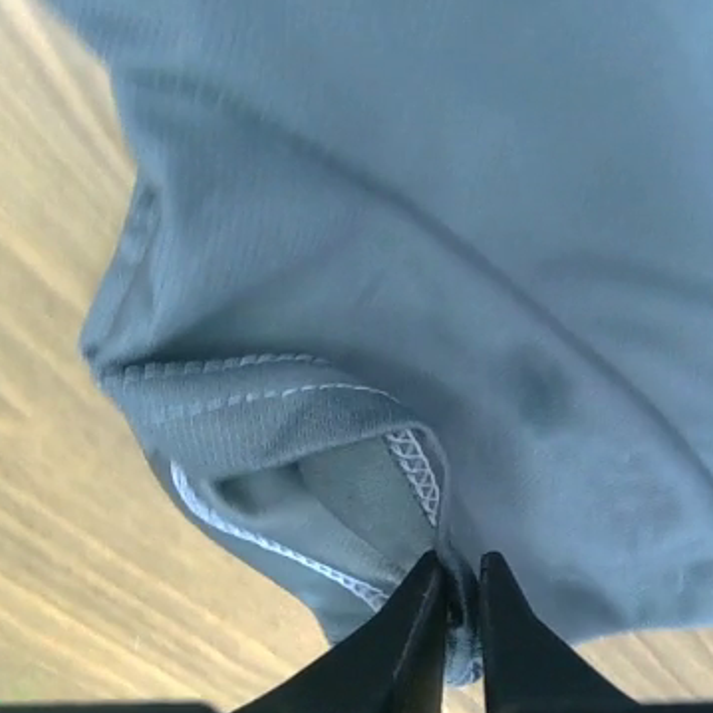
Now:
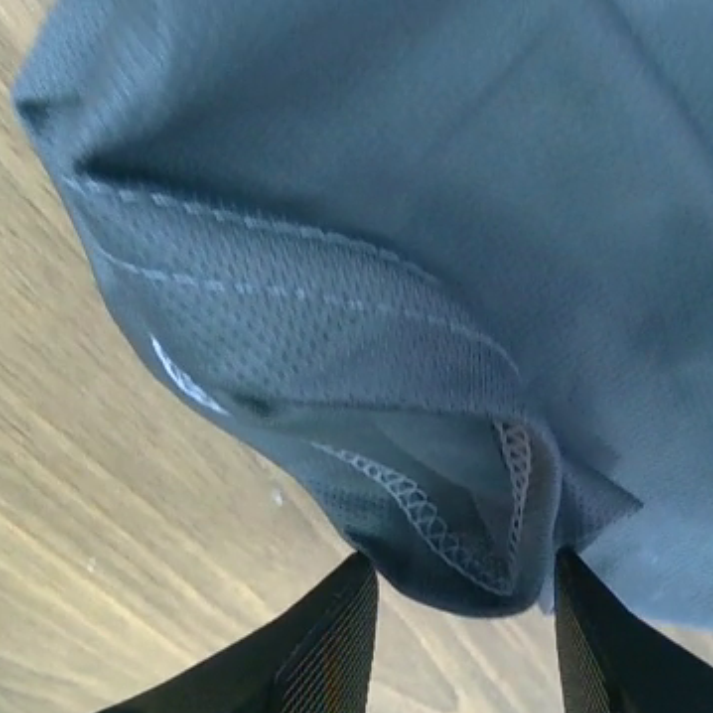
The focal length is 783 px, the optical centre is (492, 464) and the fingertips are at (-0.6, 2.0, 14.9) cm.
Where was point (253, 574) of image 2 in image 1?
[263, 634]
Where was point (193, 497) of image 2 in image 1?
[211, 579]
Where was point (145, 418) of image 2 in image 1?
[168, 527]
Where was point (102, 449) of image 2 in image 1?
[137, 554]
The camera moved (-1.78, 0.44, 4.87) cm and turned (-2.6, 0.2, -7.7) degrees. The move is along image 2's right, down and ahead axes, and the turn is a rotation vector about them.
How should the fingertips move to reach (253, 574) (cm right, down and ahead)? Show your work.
Match in image 1: (263, 634)
Lens distortion: small
Corrected for the turn = (263, 634) rotated by (2.6, -0.2, 7.7) degrees = (244, 565)
Shift in x = 244 − 253 = -9 px, too small to triangulate
Depth by eye ≈ 16.9 cm
Right of the camera = (x − centre x) × depth ÷ focal length = (253 − 492) × 16.9 ÷ 783 = -5.2 cm
Down from the camera = (y − centre y) × depth ÷ focal length = (574 − 464) × 16.9 ÷ 783 = 2.4 cm
From the fingertips = (right, down, depth) − fingertips = (-5.2, 2.4, 16.9) − (-0.6, 2.0, 14.9) = (-4.6, 0.4, 2.0) cm
Is that point where the fingertips would close? maybe
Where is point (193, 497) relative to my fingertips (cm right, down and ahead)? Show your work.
Match in image 1: (211, 579)
Lens distortion: small
Corrected for the turn = (211, 579) rotated by (2.6, -0.2, 7.7) degrees = (199, 505)
Shift in y = 505 − 497 = 8 px, too small to triangulate
Depth by eye ≈ 15.4 cm
Right of the camera = (x − centre x) × depth ÷ focal length = (193 − 492) × 15.4 ÷ 783 = -5.9 cm
Down from the camera = (y − centre y) × depth ÷ focal length = (497 − 464) × 15.4 ÷ 783 = 0.6 cm
From the fingertips = (right, down, depth) − fingertips = (-5.9, 0.6, 15.4) − (-0.6, 2.0, 14.9) = (-5.3, -1.4, 0.5) cm
Is that point where the fingertips would close? no
